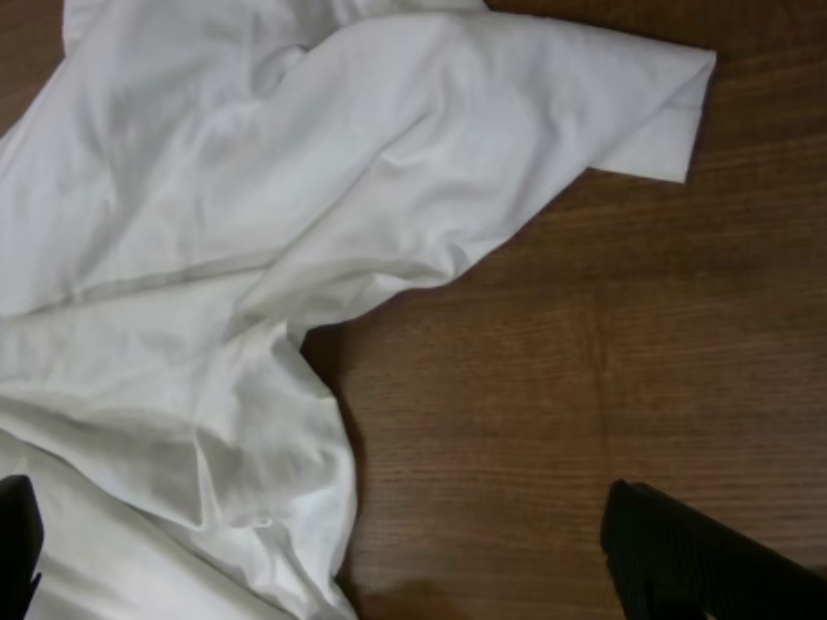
Q1. Tell the distance of the fingers tips to the white garment at pixel 289,140.
A1. The fingertips are 0.186 m from the white garment at pixel 289,140.

